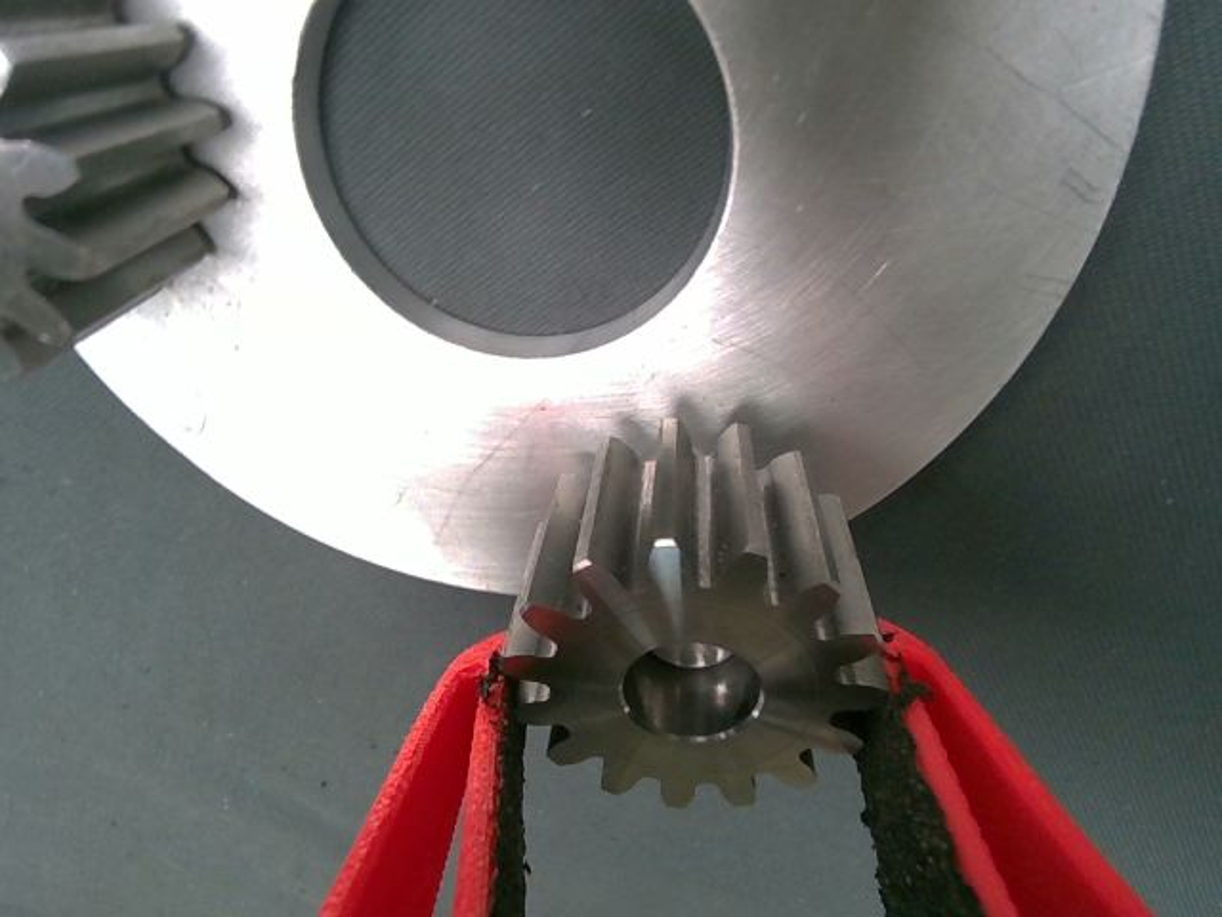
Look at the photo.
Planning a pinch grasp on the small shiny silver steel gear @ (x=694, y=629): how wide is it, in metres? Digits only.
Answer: 0.041
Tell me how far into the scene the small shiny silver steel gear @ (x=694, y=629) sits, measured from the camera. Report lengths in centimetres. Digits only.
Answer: 7.6
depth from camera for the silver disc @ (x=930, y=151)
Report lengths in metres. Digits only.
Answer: 0.082
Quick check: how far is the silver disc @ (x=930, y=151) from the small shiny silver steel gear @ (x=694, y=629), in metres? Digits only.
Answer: 0.059
